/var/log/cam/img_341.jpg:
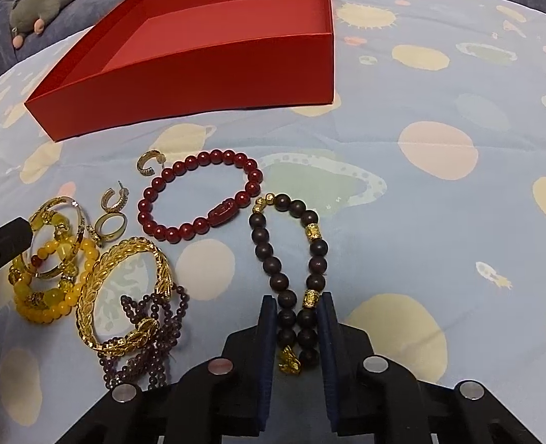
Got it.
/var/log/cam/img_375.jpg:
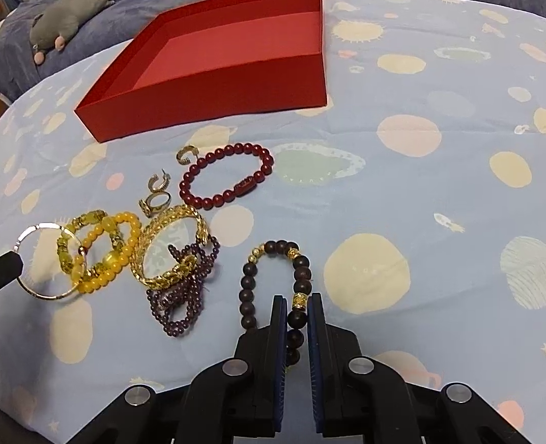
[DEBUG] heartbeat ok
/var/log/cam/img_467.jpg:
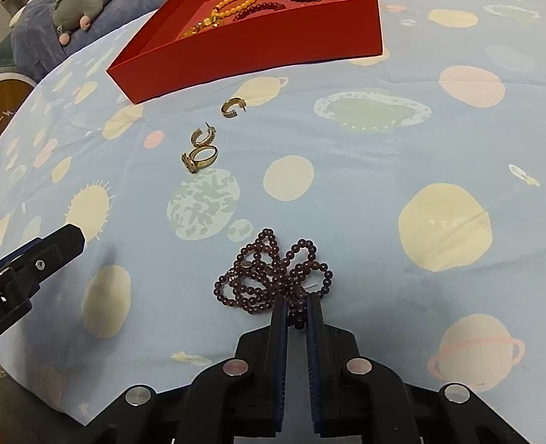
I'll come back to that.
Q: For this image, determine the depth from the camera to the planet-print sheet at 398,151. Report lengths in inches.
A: 6.4
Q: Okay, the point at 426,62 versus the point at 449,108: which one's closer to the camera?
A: point at 449,108
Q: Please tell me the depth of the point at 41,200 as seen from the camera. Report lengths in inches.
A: 10.7
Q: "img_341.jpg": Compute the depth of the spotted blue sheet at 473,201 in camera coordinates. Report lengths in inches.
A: 5.4
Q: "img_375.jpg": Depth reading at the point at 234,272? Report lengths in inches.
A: 7.1
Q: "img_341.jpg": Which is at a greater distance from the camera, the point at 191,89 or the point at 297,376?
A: point at 191,89
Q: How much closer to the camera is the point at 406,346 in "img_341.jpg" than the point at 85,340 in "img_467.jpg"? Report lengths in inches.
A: 2.4
